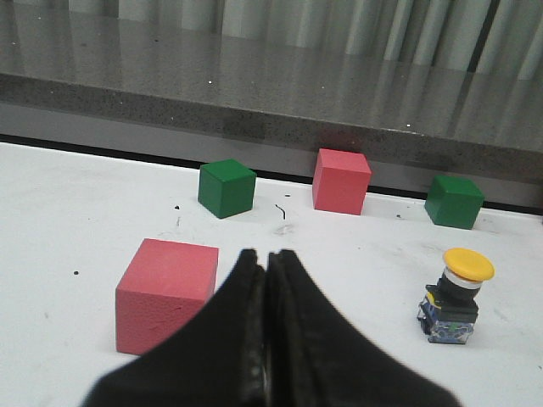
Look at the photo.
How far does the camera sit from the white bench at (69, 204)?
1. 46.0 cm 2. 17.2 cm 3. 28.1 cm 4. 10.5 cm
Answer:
1
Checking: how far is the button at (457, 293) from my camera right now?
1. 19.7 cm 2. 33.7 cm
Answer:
2
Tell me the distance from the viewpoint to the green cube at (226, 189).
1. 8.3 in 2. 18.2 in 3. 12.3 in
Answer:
2
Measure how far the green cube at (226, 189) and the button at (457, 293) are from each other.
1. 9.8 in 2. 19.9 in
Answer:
1
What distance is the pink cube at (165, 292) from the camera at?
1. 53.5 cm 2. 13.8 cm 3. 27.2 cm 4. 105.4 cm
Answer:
3
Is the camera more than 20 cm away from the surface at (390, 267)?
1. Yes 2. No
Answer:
1
